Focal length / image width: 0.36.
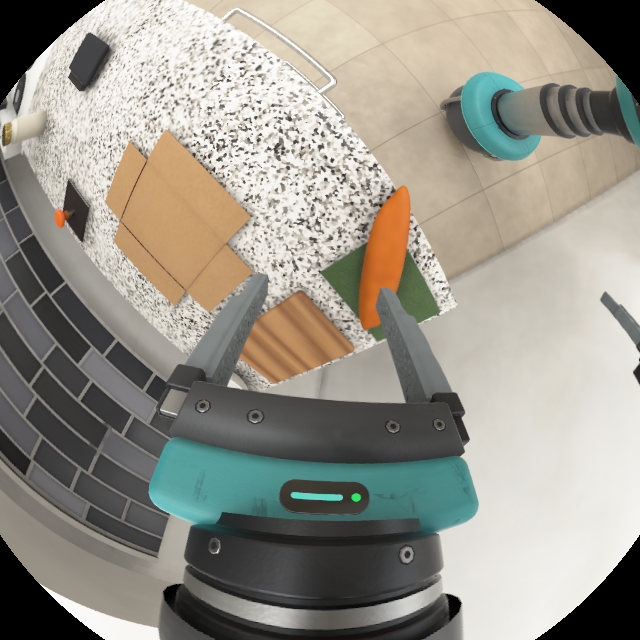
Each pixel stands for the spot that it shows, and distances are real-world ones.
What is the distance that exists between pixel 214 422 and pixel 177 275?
0.395 metres

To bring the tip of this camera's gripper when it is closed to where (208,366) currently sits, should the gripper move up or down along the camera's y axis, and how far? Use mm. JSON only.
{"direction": "down", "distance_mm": 39}

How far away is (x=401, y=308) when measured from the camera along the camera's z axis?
0.454 ft

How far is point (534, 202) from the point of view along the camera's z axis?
0.795 m

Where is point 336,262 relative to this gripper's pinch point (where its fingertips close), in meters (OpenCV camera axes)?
(0.020, -0.056, 0.141)

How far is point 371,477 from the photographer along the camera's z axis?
43 millimetres

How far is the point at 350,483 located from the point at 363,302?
284mm

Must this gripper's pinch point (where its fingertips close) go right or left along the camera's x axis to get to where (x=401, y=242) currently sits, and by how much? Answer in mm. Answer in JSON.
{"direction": "right", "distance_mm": 88}

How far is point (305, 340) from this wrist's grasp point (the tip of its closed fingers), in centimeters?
24.0

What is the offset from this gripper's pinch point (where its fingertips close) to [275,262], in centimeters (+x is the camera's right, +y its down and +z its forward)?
(-6.7, -6.2, 16.0)

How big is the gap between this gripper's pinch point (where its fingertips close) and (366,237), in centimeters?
15.8

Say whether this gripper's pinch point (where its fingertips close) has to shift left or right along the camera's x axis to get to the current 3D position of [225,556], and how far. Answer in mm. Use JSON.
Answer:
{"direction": "left", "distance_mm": 18}

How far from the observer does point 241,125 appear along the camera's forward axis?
204 millimetres

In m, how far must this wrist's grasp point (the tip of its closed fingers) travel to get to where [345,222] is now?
0.153

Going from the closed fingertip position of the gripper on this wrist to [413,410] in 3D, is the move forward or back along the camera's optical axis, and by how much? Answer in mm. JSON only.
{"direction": "back", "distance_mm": 105}

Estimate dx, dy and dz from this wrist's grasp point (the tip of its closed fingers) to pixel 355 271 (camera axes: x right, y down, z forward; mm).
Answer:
(46, -45, 144)

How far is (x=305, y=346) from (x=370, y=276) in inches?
7.28

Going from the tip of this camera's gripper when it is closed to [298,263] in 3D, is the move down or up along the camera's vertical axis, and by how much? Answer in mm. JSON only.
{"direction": "up", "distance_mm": 59}

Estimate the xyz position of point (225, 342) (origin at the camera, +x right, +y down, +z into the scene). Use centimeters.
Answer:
(-4.1, 1.0, 9.4)

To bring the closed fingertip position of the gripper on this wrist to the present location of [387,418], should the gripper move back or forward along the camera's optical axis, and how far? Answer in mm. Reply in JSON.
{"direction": "back", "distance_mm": 108}
